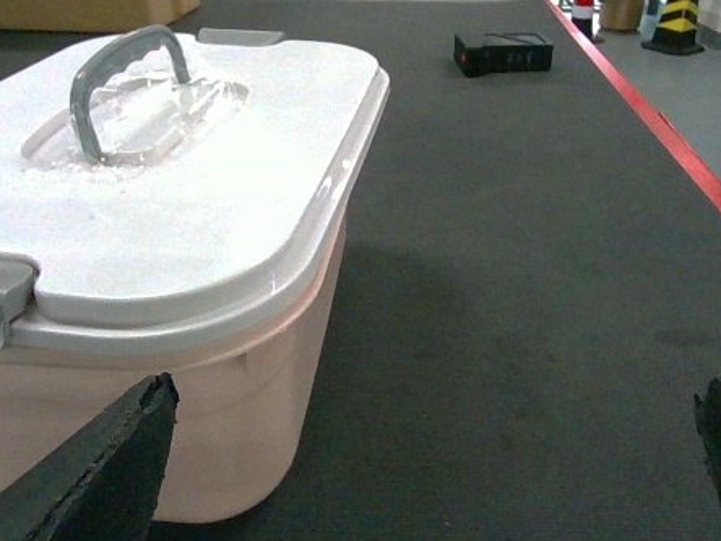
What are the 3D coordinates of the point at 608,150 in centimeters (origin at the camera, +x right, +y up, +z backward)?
(28.5, 13.9, -73.6)

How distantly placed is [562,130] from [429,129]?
163 mm

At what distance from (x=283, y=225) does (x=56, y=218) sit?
94mm

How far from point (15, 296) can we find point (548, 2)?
146.9cm

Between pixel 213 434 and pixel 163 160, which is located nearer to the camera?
pixel 213 434

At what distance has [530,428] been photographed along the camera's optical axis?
0.39 metres

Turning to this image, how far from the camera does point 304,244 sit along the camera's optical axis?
0.878 feet

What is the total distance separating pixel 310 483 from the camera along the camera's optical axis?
1.167 feet

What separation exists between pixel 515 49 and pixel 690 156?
341 millimetres

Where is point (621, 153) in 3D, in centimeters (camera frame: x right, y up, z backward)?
(29.6, 13.3, -72.7)

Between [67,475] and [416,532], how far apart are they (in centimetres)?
28.5

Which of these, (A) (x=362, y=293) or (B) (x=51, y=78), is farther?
(A) (x=362, y=293)

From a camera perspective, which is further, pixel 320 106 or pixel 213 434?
pixel 320 106

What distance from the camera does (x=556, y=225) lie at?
59.2cm

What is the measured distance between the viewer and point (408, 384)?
41.7 cm

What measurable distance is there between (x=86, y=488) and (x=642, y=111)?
903 mm

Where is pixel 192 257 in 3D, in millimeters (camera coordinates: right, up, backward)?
(-62, 5, -242)

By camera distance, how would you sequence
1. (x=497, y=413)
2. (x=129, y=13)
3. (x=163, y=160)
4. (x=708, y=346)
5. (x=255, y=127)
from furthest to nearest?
1. (x=129, y=13)
2. (x=708, y=346)
3. (x=497, y=413)
4. (x=255, y=127)
5. (x=163, y=160)

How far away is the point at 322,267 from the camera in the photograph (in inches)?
10.94

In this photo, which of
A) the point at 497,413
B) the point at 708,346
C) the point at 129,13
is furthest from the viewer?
the point at 129,13

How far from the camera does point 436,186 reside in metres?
0.66

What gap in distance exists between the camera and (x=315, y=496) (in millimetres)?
349

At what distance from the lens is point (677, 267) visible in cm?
52.8
